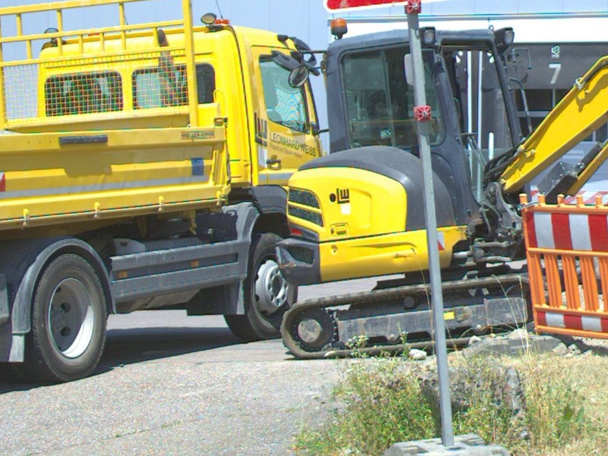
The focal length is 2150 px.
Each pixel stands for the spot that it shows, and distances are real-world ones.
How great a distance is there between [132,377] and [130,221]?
2093 mm

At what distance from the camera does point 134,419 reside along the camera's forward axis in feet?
44.6

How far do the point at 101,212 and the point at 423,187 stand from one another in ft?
7.92

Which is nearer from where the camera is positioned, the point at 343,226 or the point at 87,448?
the point at 87,448

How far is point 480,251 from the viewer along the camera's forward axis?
16440 mm

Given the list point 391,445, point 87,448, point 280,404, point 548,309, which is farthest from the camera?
point 548,309

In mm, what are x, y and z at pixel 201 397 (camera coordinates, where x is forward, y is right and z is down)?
(14521, -685, 1134)

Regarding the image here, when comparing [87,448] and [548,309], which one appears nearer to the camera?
[87,448]

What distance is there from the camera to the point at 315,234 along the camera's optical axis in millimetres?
16539

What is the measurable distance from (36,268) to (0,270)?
32 cm

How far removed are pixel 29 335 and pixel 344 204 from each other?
259cm

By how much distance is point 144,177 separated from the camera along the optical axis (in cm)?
1676

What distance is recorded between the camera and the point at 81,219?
633 inches

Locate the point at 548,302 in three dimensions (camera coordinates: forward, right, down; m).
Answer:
(15.63, 1.78, 0.54)

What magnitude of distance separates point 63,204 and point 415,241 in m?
2.61

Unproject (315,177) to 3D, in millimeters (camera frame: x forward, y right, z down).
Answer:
(16667, 87, -389)

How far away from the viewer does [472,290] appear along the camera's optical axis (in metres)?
16.0

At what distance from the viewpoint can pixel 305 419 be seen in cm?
1296

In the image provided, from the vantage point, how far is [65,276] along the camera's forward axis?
15780mm

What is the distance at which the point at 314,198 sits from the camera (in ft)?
55.9

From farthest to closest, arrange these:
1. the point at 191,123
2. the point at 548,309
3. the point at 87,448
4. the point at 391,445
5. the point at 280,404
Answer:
1. the point at 191,123
2. the point at 548,309
3. the point at 280,404
4. the point at 87,448
5. the point at 391,445

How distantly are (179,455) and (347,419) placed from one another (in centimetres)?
118
